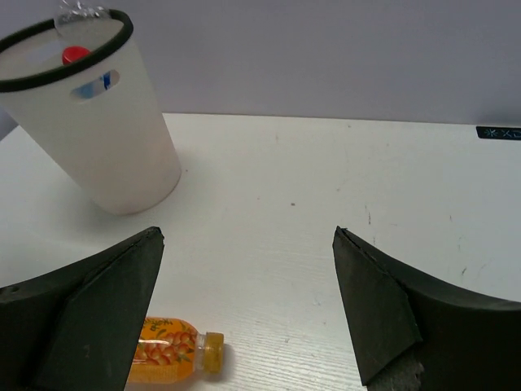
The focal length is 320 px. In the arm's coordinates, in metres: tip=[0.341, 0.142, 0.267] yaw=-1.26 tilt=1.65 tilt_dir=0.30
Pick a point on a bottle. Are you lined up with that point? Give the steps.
Bottle: at (172, 350)
Spot straight below the gripper: (292, 381)
Offset right in the image ~ -0.111 m
Offset up in the image ~ 0.016 m
Image right, in the arm's axes = (cos(yaw), sin(yaw)) = (cos(-1.26), sin(-1.26)) = (0.306, -0.952)
Image up, in the arm's axes = (-sin(yaw), cos(yaw)) = (0.952, 0.306)
Move = offset right * image right + offset up * image up = -0.111 * (0.306, -0.952) + 0.016 * (0.952, 0.306) = (-0.019, 0.111) m
New position = tip + move = (0.341, 0.142) + (-0.019, 0.111) = (0.322, 0.253) m
Distance to move = sqrt((-0.019)**2 + 0.111**2) = 0.113 m
Lined up (within 0.02 m)? 0.113 >= 0.02, so no
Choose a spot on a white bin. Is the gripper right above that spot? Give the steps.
White bin: at (109, 138)
Spot straight below the gripper: (292, 381)
Offset right in the image ~ -0.208 m
Offset up in the image ~ 0.245 m
Image right, in the arm's axes = (cos(yaw), sin(yaw)) = (cos(-1.26), sin(-1.26)) = (0.306, -0.952)
Image up, in the arm's axes = (-sin(yaw), cos(yaw)) = (0.952, 0.306)
Move = offset right * image right + offset up * image up = -0.208 * (0.306, -0.952) + 0.245 * (0.952, 0.306) = (0.170, 0.273) m
New position = tip + move = (0.341, 0.142) + (0.170, 0.273) = (0.511, 0.415) m
Distance to move = sqrt(0.170**2 + 0.273**2) = 0.322 m
Lined up (within 0.02 m)? 0.322 >= 0.02, so no
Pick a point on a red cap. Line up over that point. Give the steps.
Red cap: at (73, 53)
Spot straight below the gripper: (292, 381)
Offset right in the image ~ -0.202 m
Offset up in the image ~ 0.262 m
Image right, in the arm's axes = (cos(yaw), sin(yaw)) = (cos(-1.26), sin(-1.26)) = (0.306, -0.952)
Image up, in the arm's axes = (-sin(yaw), cos(yaw)) = (0.952, 0.306)
Move = offset right * image right + offset up * image up = -0.202 * (0.306, -0.952) + 0.262 * (0.952, 0.306) = (0.188, 0.272) m
New position = tip + move = (0.341, 0.142) + (0.188, 0.272) = (0.529, 0.414) m
Distance to move = sqrt(0.188**2 + 0.272**2) = 0.331 m
Lined up already (within 0.02 m)? 0.331 >= 0.02, so no
